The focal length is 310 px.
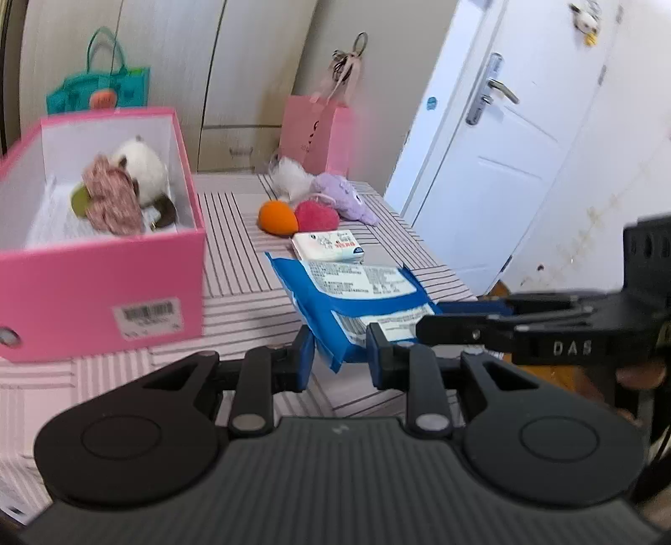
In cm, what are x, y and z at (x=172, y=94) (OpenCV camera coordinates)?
(-56.9, -56.2, 85.2)

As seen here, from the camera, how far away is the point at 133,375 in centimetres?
18.8

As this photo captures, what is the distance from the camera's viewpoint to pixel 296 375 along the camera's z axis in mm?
100

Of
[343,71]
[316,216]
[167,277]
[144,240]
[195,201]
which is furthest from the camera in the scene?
[343,71]

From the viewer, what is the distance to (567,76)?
0.767m

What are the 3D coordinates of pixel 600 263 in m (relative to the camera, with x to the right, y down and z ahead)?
(1.188, 0.021, 1.058)

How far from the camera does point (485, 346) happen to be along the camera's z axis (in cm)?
14.8

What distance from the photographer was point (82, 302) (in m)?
0.150

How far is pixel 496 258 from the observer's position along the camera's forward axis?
1.358 meters

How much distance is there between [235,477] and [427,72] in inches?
30.74

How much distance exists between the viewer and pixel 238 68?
93.1 centimetres

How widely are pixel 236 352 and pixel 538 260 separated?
1.544 m

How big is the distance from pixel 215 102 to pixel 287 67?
12.30 inches

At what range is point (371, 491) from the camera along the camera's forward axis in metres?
0.040

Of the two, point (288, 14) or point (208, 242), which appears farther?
point (288, 14)

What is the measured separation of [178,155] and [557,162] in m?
1.418

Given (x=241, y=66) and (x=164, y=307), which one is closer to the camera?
(x=164, y=307)

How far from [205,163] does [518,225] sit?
1.375 m

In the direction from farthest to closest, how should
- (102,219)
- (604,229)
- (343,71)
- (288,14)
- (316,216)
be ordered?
(604,229)
(288,14)
(343,71)
(316,216)
(102,219)

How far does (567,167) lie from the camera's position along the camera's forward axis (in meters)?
1.119

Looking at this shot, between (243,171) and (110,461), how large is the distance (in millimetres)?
1324

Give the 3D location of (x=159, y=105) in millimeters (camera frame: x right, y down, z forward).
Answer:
(-613, -523, 847)

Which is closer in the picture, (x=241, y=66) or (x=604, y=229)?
(x=241, y=66)
